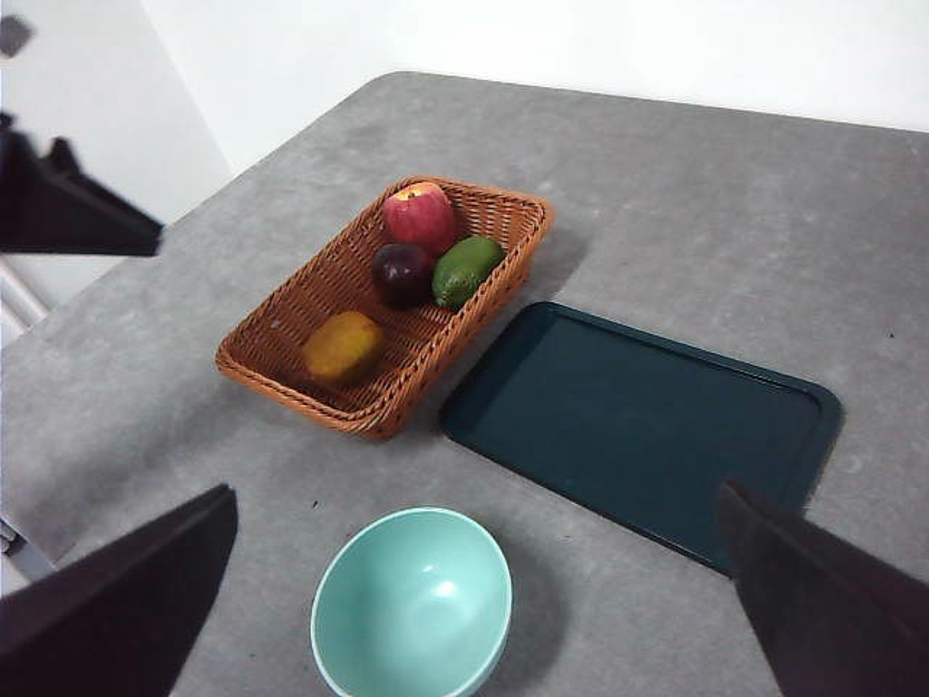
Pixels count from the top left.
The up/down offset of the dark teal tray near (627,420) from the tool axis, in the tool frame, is 16 cm down.
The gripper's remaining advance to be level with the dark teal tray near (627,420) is 34 cm.
